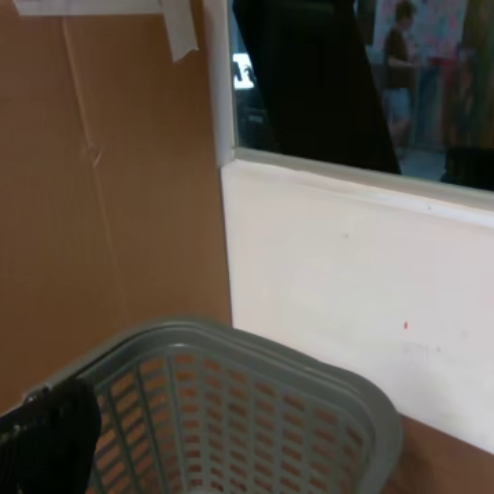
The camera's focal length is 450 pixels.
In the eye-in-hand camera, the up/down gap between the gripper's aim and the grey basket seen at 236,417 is 12.1 in down.
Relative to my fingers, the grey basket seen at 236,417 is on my left.
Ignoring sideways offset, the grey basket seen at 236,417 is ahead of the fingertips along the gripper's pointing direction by 11.1 in.
